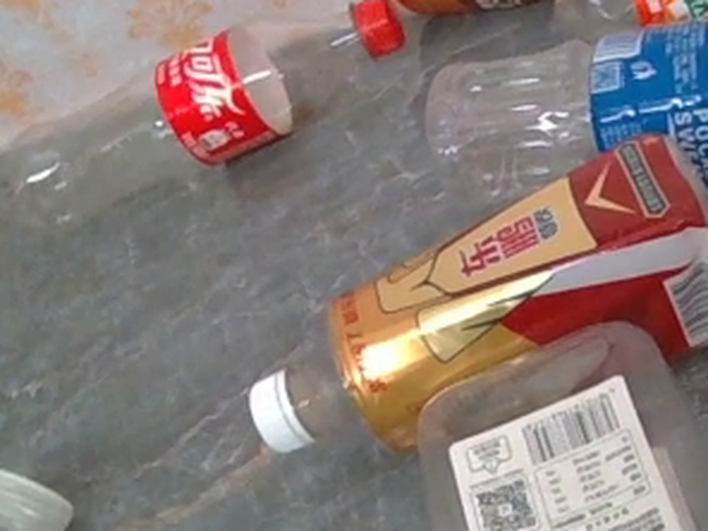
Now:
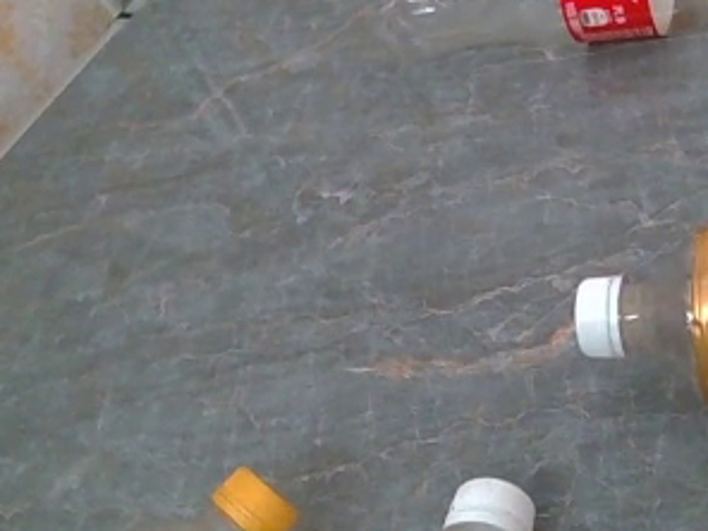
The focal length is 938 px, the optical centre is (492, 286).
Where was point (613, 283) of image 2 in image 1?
[278, 378]
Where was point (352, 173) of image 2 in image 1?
[35, 363]
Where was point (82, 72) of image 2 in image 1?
out of view
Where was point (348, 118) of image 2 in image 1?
[18, 311]
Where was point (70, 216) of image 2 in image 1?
out of view
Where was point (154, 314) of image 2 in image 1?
out of view
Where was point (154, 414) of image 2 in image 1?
out of view
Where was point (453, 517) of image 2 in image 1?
out of view
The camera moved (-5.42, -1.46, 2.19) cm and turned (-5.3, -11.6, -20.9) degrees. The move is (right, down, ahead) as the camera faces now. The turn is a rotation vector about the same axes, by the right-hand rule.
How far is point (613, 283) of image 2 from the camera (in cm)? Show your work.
Same point in image 1: (278, 378)
Lens distortion: small
Without the rotation = (278, 378) rotated by (5.3, 11.6, 20.9) degrees = (465, 245)
Parallax in x = 465 - 613 = -148 px
Pixels from centre = 465 - 492 = -27 px
Depth = (focal length * move right - pixels from centre * move ahead) / parallax = (938 * (-5.42) - (-27) * 2.19) / (-148) = (-5083.96 - (-59.13)) / (-148) = -5024.83 / (-148) = 34.0 cm
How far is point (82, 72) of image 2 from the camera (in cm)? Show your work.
Same point in image 1: out of view, so can't triangulate
Depth by eye ~ 68.1 cm
